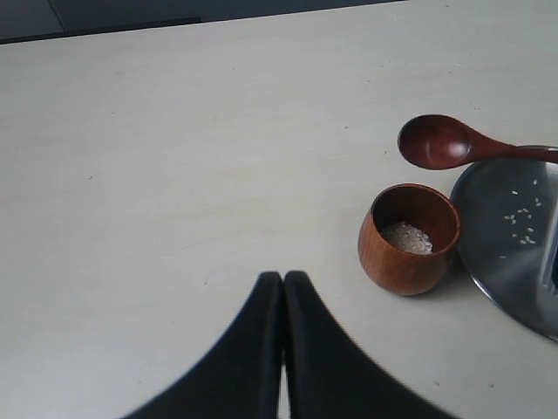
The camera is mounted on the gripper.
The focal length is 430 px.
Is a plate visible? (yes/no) yes
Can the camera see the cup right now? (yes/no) yes
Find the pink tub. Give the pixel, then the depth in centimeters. not in the image
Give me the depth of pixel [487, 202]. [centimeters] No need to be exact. 42 cm
